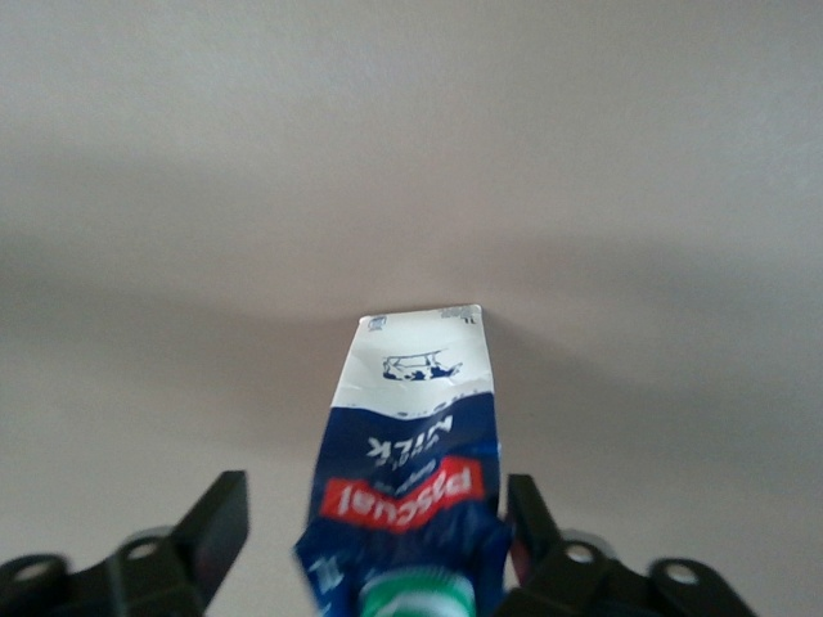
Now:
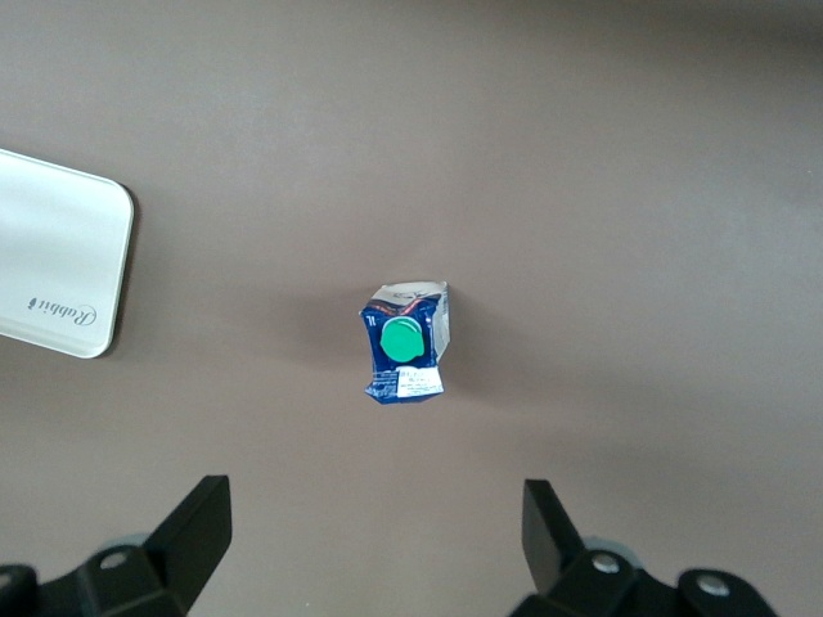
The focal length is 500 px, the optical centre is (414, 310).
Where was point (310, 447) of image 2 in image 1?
[271, 566]
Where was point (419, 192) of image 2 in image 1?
[419, 136]
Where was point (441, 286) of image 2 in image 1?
[471, 321]
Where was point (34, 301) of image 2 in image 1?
out of view
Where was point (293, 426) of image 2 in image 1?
hidden
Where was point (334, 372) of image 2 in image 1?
[295, 459]
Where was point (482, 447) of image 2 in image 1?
hidden
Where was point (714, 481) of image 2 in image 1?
out of view
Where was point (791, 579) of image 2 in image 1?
out of view
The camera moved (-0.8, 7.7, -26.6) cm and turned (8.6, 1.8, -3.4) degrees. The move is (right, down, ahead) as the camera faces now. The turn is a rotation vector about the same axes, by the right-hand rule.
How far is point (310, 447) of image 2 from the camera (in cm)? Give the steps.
In image 1: (271, 566)
Lens distortion: small
Without the rotation = (271, 566) rotated by (-8.6, -1.8, 3.4) degrees = (220, 662)
Parallax in y = 662 − 447 = 215 px
Pixels from centre = 662 − 310 = 352 px
Depth = (focal length × move down − pixels from centre × move ahead) / parallax = (500 × 7.7 − 352 × (-26.6)) / 215 = (3850 − (-9363.2)) / 215 = 13213.2 / 215 = 61.5 cm
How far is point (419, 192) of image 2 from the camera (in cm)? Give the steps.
In image 1: (419, 136)
Lens distortion: small
Without the rotation = (419, 136) rotated by (-8.6, -1.8, 3.4) degrees = (411, 217)
Parallax in y = 217 − 192 = 25 px
Pixels from centre = 217 − 310 = -93 px
Depth = (focal length × move down − pixels from centre × move ahead) / parallax = (500 × 7.7 − (-93) × (-26.6)) / 25 = (3850 − 2473.8) / 25 = 1376.2 / 25 = 55.0 cm
